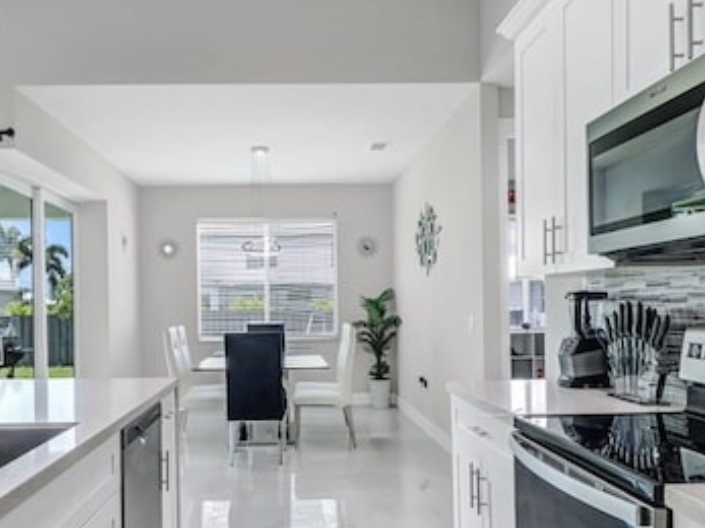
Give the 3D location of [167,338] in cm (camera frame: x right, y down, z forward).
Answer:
(-154, 62, 551)

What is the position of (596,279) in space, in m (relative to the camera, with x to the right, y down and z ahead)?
(0.98, 0.07, 2.86)

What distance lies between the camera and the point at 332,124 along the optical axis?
546cm

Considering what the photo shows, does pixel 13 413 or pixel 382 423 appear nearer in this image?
pixel 13 413

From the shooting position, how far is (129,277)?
7527mm

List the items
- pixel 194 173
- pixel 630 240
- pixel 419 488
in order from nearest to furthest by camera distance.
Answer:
pixel 630 240, pixel 419 488, pixel 194 173

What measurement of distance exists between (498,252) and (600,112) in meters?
2.26

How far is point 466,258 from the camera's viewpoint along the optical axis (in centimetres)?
493

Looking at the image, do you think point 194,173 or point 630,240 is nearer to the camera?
point 630,240

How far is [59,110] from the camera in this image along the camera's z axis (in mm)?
4822

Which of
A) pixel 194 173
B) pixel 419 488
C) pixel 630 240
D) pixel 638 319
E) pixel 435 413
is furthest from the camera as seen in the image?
pixel 194 173

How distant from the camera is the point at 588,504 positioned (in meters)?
1.44

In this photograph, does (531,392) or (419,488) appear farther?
(419,488)

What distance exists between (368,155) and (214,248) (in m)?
2.62

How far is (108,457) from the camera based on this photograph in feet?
6.20

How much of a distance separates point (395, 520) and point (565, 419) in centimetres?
203

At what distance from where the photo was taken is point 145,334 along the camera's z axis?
813cm

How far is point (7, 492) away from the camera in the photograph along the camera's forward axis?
113cm

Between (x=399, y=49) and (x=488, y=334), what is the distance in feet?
6.24

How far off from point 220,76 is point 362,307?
436 cm

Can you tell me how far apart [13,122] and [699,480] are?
14.2 ft

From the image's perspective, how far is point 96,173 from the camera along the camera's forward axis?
618cm

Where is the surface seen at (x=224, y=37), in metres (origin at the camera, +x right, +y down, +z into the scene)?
(-0.82, -1.42, 4.39)
